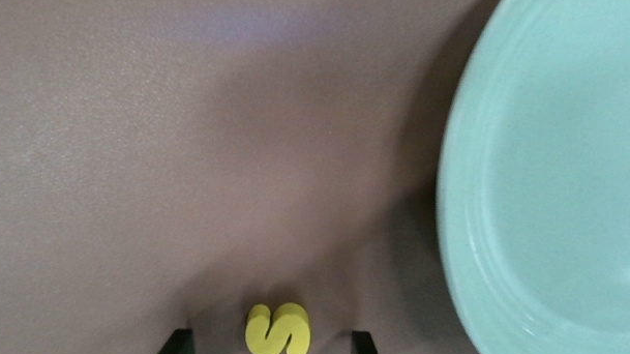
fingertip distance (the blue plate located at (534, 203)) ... 11.3cm.
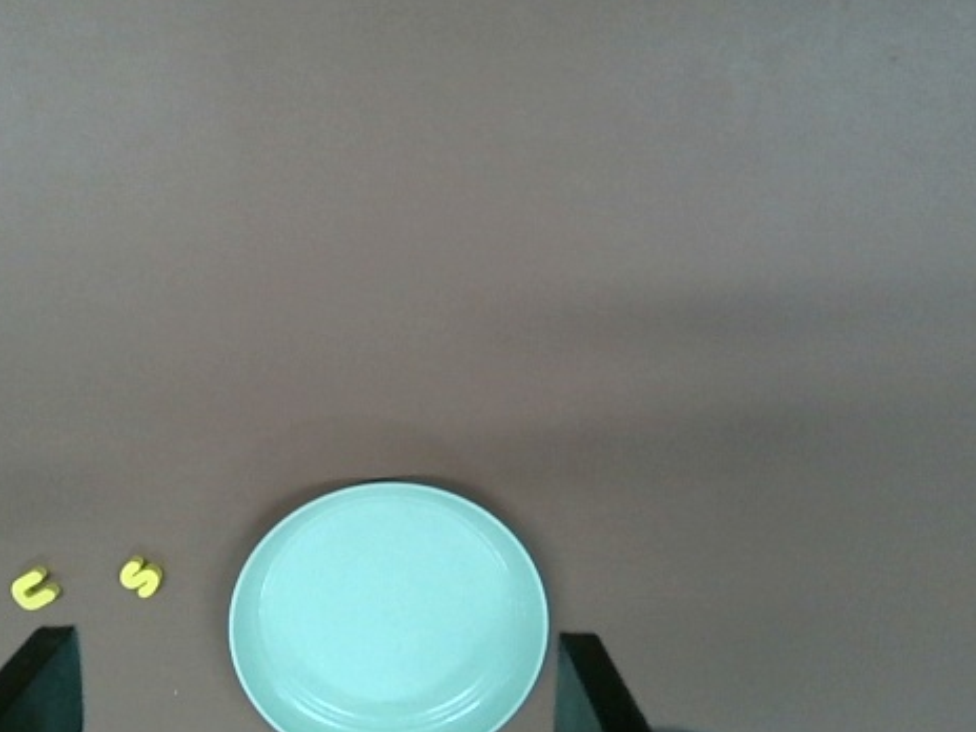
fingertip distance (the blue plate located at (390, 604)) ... 37.1cm.
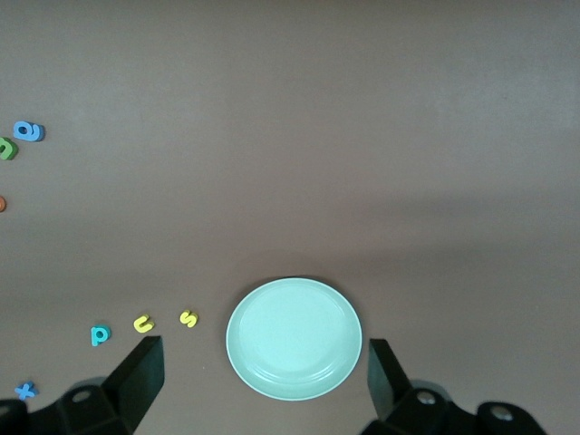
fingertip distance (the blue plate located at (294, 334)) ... 38.2cm.
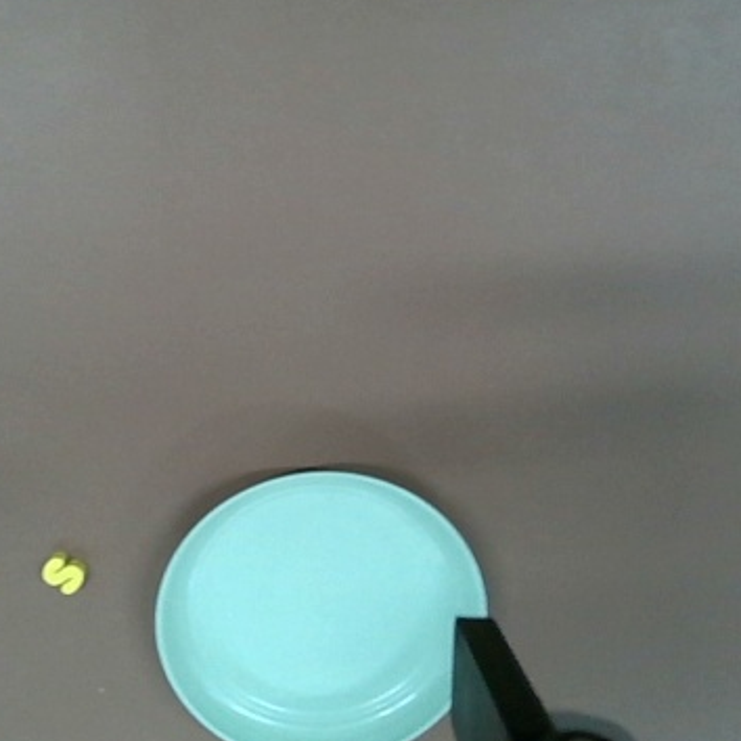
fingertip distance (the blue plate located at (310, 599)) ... 35.4cm.
